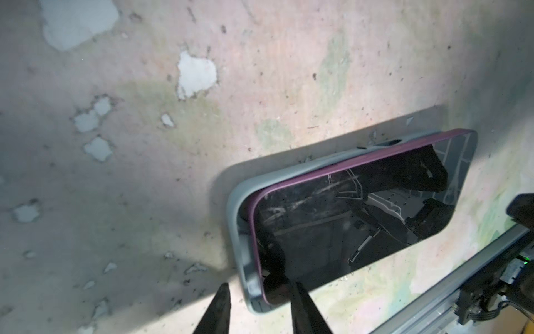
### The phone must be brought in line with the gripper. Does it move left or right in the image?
Left

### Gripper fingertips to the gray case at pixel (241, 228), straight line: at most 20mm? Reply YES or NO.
NO

